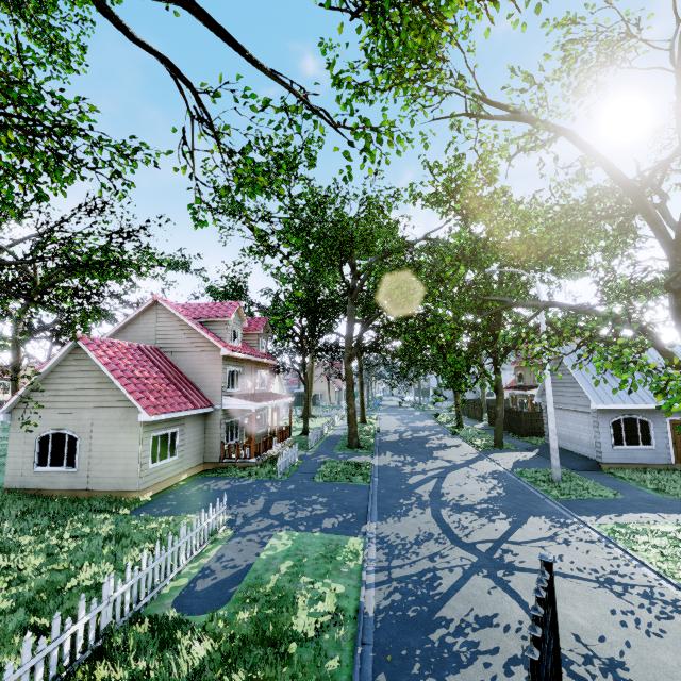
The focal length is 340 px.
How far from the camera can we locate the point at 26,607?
7.17 metres

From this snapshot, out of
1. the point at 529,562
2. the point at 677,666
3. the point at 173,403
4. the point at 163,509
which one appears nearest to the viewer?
the point at 677,666

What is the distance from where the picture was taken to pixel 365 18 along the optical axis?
18.2ft

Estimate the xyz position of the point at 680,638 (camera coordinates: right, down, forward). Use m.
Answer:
(6.14, 5.39, 6.15)

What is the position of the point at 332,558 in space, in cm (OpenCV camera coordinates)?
(-21, 583, 912)

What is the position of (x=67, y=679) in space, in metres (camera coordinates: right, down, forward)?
(-4.21, 5.22, 5.25)

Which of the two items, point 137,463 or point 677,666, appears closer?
point 677,666

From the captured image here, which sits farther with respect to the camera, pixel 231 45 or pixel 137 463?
pixel 137 463

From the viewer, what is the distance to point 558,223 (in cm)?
1154

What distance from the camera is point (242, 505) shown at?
42.0 feet

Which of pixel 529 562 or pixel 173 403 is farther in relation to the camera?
pixel 173 403

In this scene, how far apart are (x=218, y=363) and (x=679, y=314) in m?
18.5

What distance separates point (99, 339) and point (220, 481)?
27.5 feet

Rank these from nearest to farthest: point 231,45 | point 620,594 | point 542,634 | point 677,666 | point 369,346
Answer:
1. point 542,634
2. point 231,45
3. point 677,666
4. point 620,594
5. point 369,346

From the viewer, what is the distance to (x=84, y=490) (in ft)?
44.8

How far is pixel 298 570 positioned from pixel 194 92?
33.2 ft

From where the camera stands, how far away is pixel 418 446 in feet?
82.1

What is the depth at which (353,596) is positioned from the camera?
24.7 ft

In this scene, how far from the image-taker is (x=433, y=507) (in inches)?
505

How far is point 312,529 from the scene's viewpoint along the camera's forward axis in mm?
10812

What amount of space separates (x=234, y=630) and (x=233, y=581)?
1.68 m

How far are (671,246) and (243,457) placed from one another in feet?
64.5

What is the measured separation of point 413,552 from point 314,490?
6.23m
